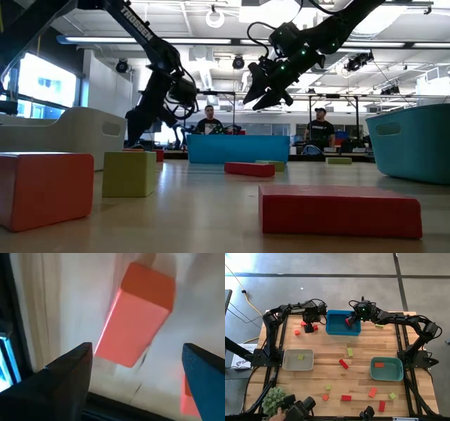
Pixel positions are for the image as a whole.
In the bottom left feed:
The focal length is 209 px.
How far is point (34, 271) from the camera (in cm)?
14.5
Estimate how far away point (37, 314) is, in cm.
17.6
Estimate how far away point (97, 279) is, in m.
0.137
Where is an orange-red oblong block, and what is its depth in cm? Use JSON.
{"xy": [136, 315], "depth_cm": 10.7}
